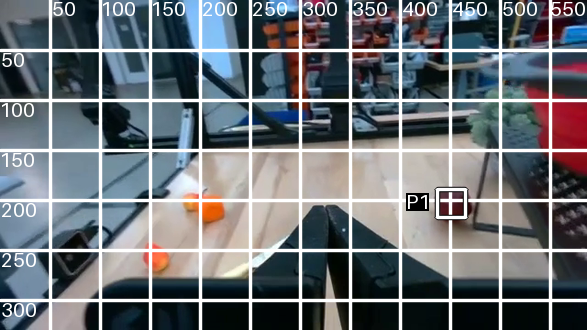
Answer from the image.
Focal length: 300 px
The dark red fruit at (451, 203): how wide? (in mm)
About 43mm, judging by the image.
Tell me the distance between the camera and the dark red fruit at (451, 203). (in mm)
That's 386mm.
